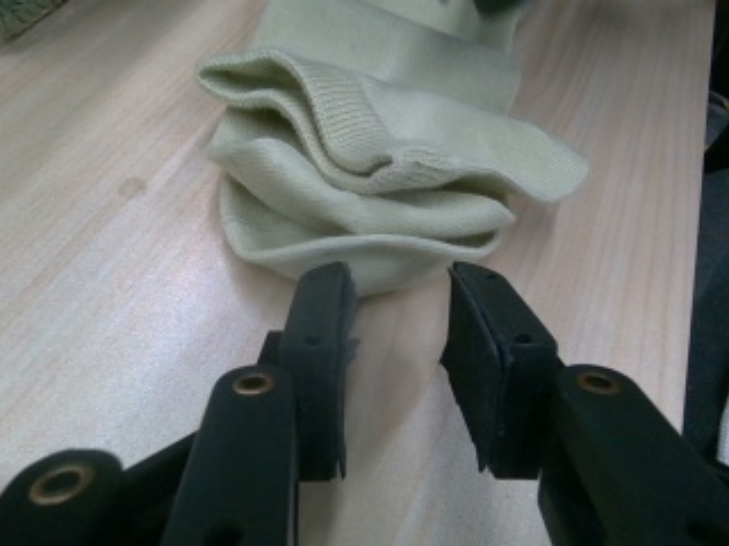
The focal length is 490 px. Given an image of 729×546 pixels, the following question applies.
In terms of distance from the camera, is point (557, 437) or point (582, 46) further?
point (582, 46)

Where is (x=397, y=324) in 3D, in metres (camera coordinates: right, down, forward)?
(0.008, 0.012, 0.119)

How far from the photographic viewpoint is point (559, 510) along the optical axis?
0.069m

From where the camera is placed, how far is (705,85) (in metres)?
0.207

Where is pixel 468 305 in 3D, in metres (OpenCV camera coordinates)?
(0.017, 0.005, 0.082)

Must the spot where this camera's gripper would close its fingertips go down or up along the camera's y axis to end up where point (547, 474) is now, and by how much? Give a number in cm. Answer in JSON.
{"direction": "down", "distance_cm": 2.3}

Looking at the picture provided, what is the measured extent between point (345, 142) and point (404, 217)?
1.9 centimetres

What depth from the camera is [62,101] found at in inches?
4.76

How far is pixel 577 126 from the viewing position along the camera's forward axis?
0.564 feet

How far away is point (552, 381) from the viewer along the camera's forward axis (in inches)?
2.65

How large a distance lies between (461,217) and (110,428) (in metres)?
0.080

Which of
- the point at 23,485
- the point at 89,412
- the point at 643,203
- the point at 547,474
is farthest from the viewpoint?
the point at 643,203

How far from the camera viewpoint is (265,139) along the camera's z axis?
93 millimetres

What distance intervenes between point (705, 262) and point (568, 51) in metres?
0.121

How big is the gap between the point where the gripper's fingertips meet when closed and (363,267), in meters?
0.017

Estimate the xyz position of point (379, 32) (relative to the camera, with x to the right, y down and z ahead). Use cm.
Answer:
(0.4, -6.6, 13.5)

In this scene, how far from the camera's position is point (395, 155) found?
94mm

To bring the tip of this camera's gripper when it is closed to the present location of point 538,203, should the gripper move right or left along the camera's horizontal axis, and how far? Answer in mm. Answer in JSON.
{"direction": "right", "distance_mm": 45}

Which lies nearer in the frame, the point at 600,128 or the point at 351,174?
the point at 351,174

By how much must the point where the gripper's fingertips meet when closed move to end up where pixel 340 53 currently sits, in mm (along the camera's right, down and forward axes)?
(-14, -65, 19)

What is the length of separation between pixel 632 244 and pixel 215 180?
4.91 inches

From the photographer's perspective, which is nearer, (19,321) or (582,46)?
(19,321)

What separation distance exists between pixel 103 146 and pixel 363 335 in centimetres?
7.9

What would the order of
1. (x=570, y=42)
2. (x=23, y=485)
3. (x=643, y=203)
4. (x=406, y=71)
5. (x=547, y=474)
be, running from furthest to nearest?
(x=570, y=42) → (x=643, y=203) → (x=406, y=71) → (x=547, y=474) → (x=23, y=485)

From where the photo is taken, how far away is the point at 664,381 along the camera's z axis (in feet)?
0.440

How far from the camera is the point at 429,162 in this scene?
3.70 inches
